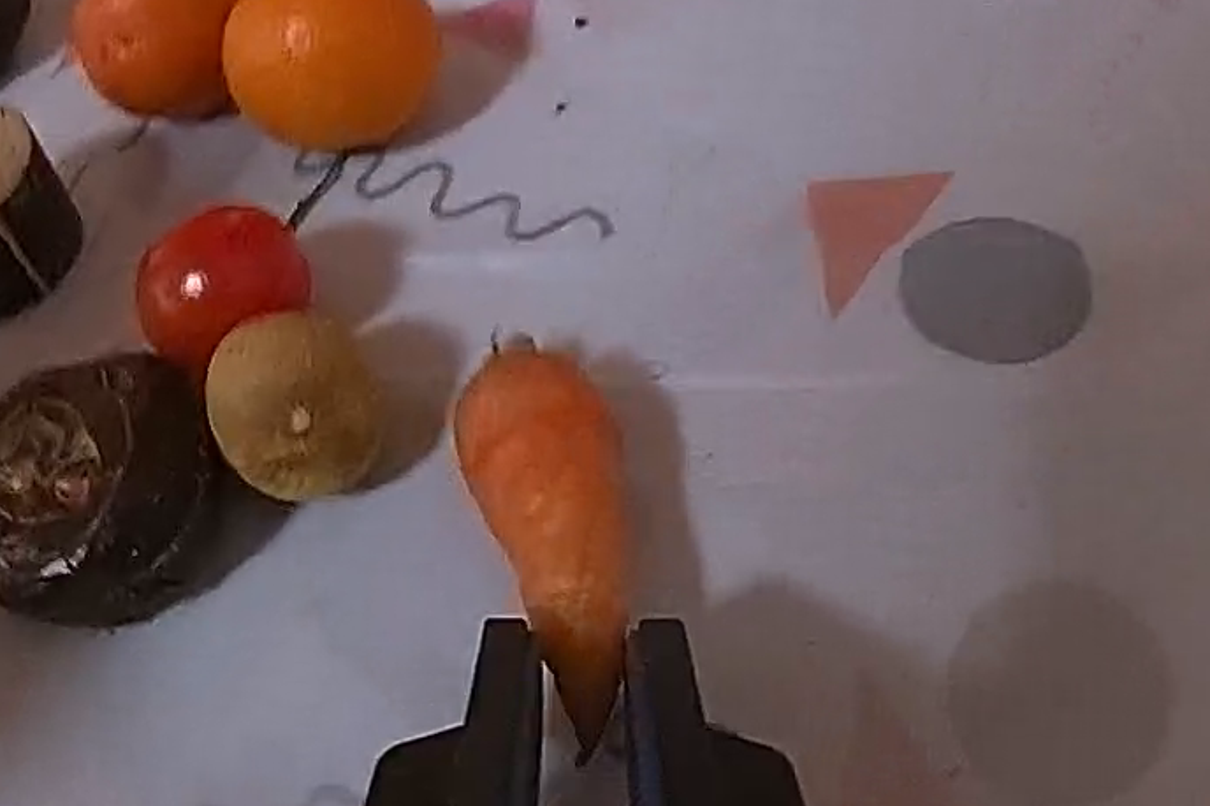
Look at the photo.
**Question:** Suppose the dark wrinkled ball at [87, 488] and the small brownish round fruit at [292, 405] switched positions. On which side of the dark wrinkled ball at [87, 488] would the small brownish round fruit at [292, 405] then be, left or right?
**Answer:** Left

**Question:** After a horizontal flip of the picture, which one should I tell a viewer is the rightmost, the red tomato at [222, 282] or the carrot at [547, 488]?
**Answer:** The red tomato

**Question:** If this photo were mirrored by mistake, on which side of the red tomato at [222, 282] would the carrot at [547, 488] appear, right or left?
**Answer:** Left

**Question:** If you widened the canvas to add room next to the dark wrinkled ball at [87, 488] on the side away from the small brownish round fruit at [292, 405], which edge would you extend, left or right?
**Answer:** Left

